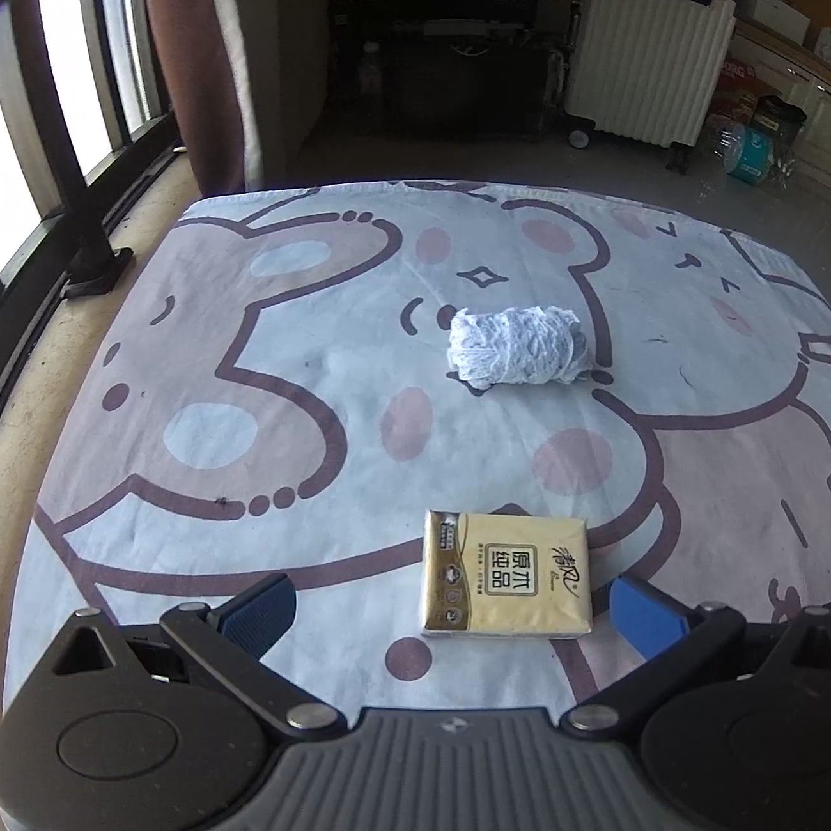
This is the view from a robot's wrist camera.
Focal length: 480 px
Swinging the camera to the right, is the cartoon bear cloth at (270, 408) lost from view later or earlier than the middle of the current shot?
earlier
If every pixel's x were replaced by width minus x, which side would the cartoon bear cloth at (270, 408) land on, left or right?
right
